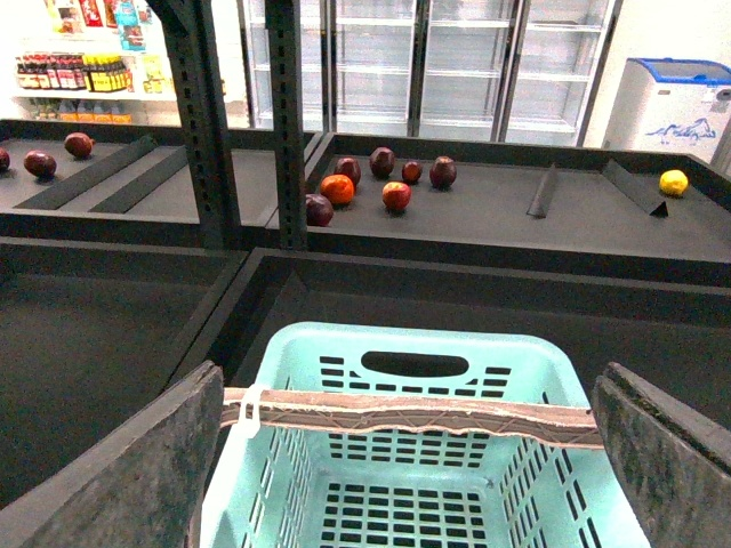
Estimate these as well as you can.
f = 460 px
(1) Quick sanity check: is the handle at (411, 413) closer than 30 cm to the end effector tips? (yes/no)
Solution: yes
